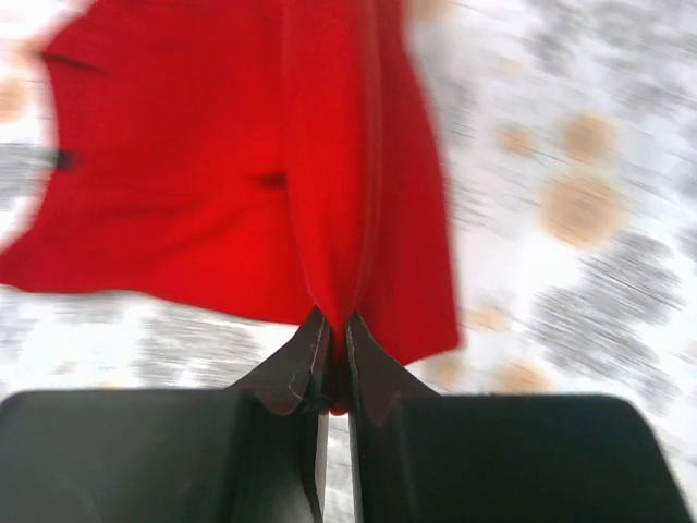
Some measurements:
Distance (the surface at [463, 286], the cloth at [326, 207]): 5.2 in.
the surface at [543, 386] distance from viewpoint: 8.8 in.
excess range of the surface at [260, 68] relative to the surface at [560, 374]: 1.9 in.
